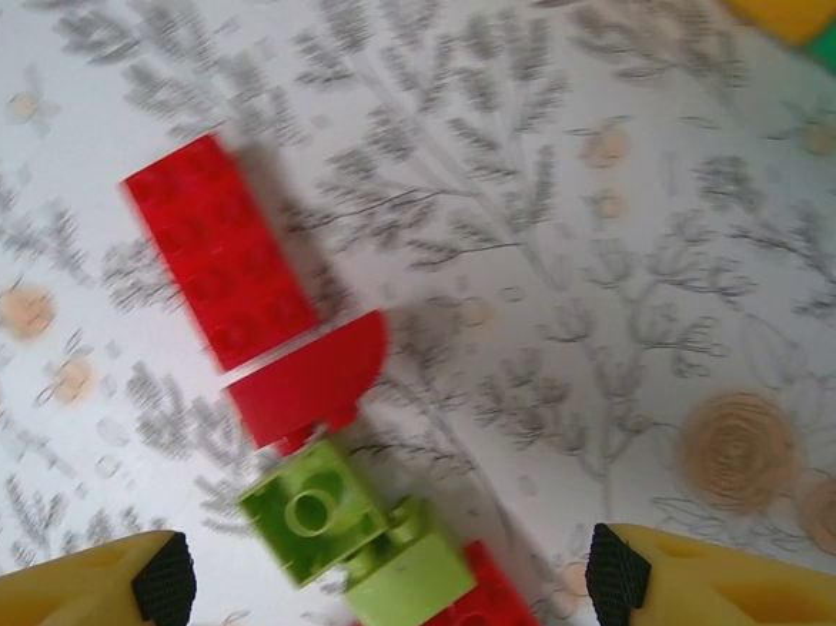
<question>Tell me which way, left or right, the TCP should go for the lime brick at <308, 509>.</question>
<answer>Left.</answer>
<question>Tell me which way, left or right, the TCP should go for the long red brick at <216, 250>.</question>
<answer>Left.</answer>
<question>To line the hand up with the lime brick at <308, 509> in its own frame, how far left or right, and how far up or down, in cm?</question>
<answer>Left: 2.2 centimeters / down: 4.1 centimeters.</answer>
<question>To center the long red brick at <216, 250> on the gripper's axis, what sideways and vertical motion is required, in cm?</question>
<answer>Left: 4.9 centimeters / up: 2.8 centimeters.</answer>
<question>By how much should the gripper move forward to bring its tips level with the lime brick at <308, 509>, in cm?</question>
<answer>5.6 centimeters.</answer>
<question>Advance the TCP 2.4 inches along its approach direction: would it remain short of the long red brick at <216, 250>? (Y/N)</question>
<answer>Y.</answer>
